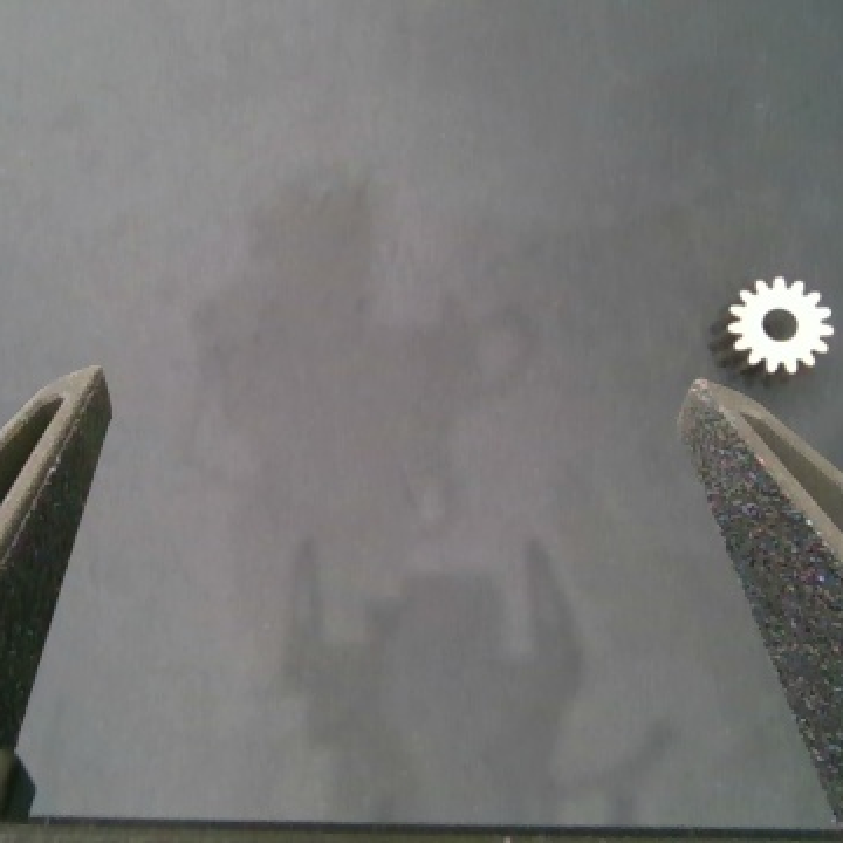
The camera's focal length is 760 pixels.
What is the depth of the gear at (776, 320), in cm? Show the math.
Real size: about 3.9 cm
Edge pixels: (754, 289), (808, 365)
Size in the image = sqrt((808 - 754)^2 + (365 - 289)^2) = 93 px
Depth = focal length * real size / size in the image = 760 * 3.9 / 93 = 31.9 cm
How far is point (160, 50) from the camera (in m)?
0.412
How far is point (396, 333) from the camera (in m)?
0.372
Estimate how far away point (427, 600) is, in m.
0.350
